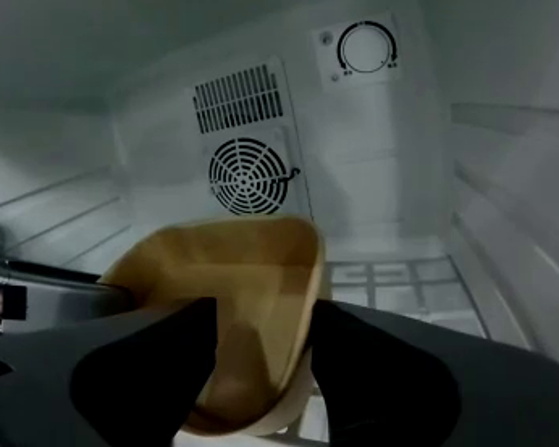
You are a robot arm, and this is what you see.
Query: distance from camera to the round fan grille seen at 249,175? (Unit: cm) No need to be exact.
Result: Roughly 21cm.
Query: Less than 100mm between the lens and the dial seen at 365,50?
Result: No.
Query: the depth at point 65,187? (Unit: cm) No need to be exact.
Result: Roughly 20cm.
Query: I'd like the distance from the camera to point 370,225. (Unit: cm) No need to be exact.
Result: Roughly 22cm.
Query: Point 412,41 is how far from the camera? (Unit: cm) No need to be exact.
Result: Roughly 14cm.
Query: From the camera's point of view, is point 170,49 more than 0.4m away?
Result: No.
